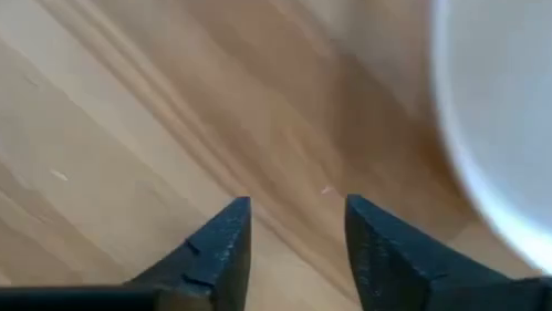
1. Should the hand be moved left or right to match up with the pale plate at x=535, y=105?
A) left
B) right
B
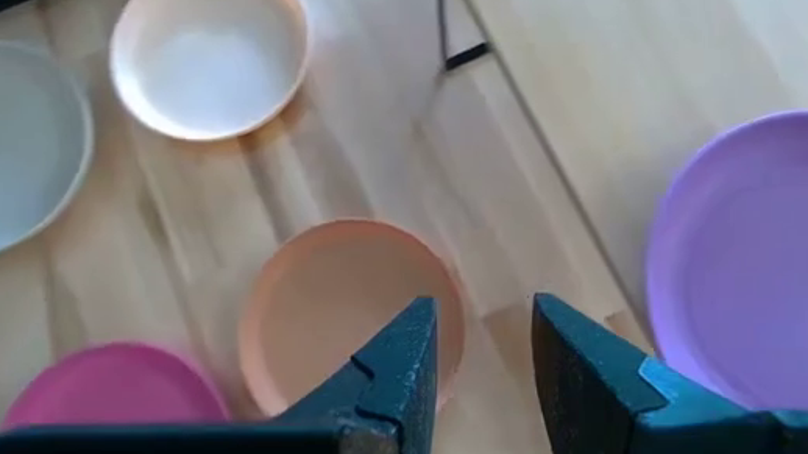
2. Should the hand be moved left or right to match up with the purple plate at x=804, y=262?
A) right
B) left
A
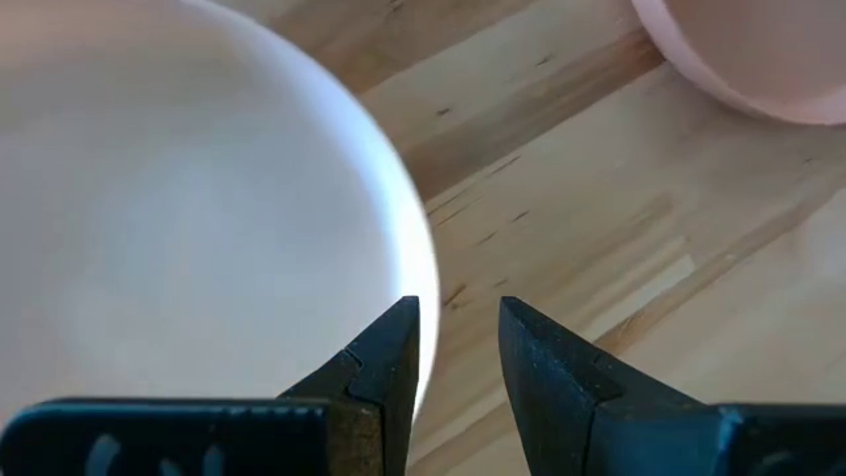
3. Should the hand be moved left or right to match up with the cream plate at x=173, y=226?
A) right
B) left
B
